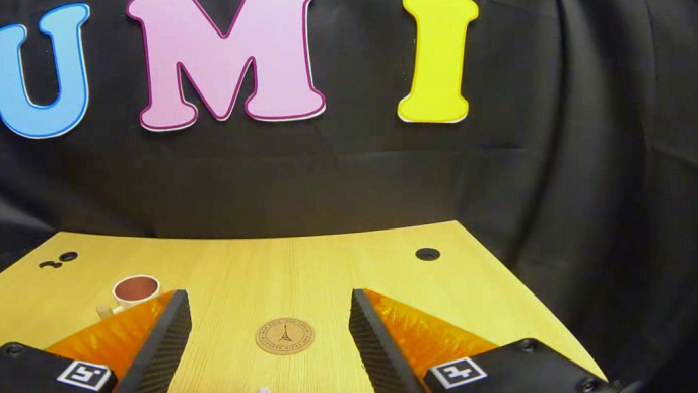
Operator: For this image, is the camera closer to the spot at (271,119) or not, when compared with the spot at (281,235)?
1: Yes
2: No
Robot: 1
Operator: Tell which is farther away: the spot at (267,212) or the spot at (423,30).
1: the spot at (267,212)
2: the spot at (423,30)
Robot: 1
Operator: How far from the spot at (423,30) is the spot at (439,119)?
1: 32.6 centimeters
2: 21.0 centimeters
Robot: 2
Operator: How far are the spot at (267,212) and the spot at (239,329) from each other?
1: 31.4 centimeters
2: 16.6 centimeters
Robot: 1
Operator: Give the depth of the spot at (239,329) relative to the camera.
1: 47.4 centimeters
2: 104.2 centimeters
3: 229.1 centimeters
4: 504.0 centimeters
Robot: 1
